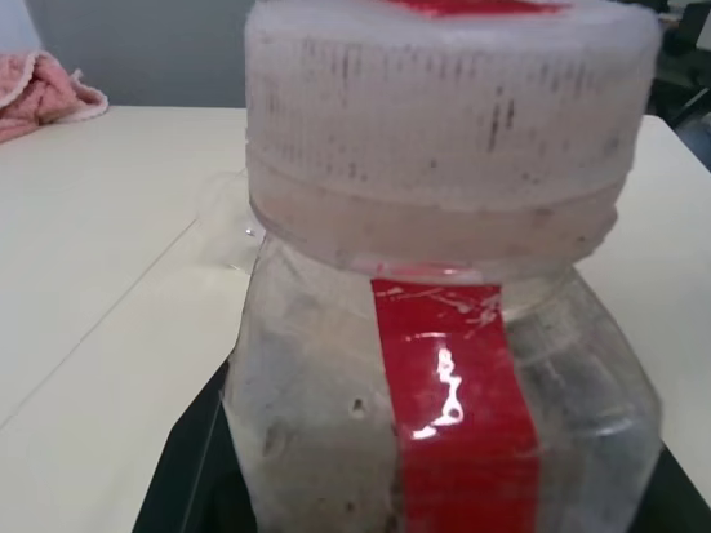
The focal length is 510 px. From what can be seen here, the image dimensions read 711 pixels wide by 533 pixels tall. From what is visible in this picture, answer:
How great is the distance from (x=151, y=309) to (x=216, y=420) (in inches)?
10.25

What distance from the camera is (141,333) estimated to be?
28.6cm

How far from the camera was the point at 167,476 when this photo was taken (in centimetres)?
6.0

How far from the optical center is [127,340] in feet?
0.92

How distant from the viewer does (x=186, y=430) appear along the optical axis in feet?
0.22

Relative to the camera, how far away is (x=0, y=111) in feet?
1.97

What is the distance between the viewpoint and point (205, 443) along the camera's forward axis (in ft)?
0.21

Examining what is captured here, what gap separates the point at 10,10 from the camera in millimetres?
740

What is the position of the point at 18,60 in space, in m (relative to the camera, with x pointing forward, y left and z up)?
(0.617, 0.414, 0.255)

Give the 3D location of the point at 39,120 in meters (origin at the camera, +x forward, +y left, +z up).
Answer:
(0.636, 0.400, 0.185)

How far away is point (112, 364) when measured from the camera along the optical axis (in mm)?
265

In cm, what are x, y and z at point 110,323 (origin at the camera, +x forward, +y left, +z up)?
(29.4, 14.3, -3.3)

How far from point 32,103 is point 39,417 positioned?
0.53 meters

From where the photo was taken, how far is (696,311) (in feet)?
0.94
